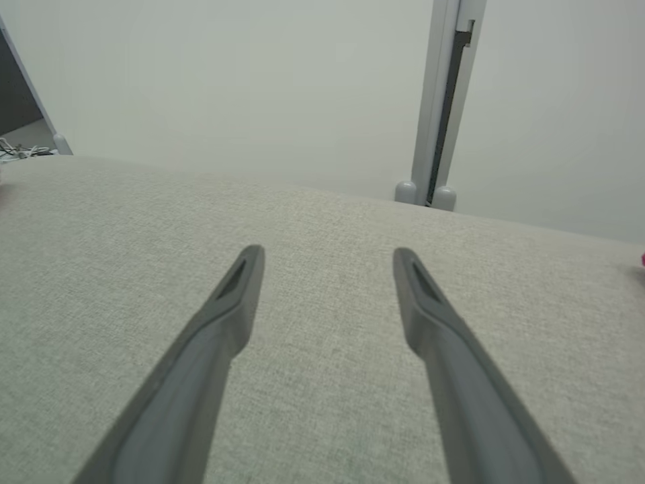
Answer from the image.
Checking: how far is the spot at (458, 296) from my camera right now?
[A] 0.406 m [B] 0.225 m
[B] 0.225 m
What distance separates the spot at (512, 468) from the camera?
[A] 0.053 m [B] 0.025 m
[A] 0.053 m
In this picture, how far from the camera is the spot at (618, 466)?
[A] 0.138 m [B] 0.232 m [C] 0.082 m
[A] 0.138 m
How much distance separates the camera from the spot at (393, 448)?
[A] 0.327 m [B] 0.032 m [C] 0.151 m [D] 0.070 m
[C] 0.151 m
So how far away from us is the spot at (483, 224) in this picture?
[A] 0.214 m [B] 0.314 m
[B] 0.314 m
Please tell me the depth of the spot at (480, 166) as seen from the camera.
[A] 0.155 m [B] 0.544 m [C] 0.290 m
[B] 0.544 m
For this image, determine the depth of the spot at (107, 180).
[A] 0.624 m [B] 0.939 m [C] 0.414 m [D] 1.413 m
[C] 0.414 m
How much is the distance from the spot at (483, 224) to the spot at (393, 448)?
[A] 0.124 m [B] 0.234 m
[B] 0.234 m
